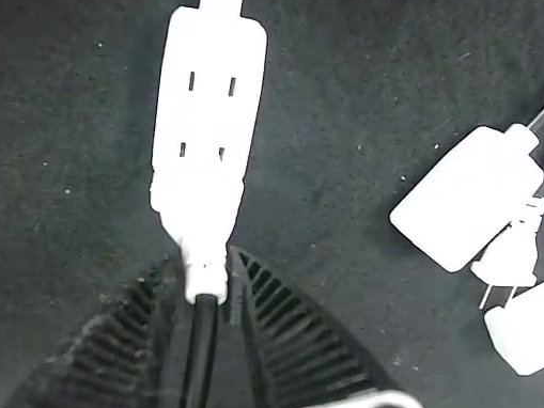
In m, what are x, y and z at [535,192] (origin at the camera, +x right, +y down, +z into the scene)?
(0.107, -0.005, 0.204)

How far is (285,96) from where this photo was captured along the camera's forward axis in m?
0.166

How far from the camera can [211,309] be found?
11.9 cm

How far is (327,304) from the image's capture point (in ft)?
0.701

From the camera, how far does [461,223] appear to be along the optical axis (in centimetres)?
17.9

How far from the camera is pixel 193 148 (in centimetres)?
14.2

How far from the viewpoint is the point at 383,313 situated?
22.2 cm

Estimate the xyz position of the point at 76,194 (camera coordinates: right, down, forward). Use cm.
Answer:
(-6.8, -0.3, 16.6)

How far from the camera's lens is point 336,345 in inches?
3.77

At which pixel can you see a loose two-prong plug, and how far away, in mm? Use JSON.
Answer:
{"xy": [509, 261], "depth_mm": 207}

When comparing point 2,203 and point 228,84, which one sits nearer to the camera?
point 228,84

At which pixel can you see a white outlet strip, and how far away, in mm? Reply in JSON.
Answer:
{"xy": [210, 112], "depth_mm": 140}

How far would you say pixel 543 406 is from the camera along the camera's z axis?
276 mm

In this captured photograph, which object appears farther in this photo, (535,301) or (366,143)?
(535,301)

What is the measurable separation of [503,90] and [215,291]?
0.431 feet

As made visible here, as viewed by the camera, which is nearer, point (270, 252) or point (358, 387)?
point (358, 387)

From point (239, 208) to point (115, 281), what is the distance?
5.6cm

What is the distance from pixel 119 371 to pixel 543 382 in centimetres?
25.5
